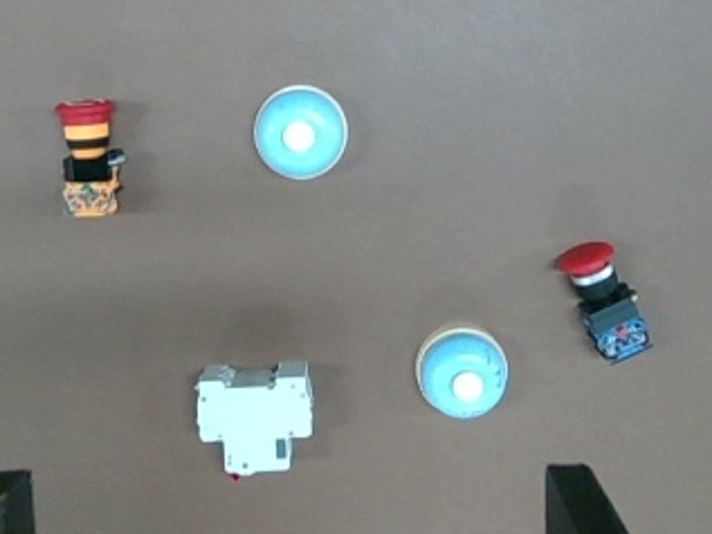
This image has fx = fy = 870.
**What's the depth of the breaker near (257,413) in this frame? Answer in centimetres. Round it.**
61 centimetres.

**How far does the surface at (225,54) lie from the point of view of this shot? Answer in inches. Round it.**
23 inches.

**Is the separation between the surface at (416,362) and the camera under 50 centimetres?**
No.

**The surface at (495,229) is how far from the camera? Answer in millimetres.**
618 millimetres.

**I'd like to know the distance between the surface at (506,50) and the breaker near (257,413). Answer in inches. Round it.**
12 inches.

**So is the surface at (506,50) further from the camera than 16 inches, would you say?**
Yes.

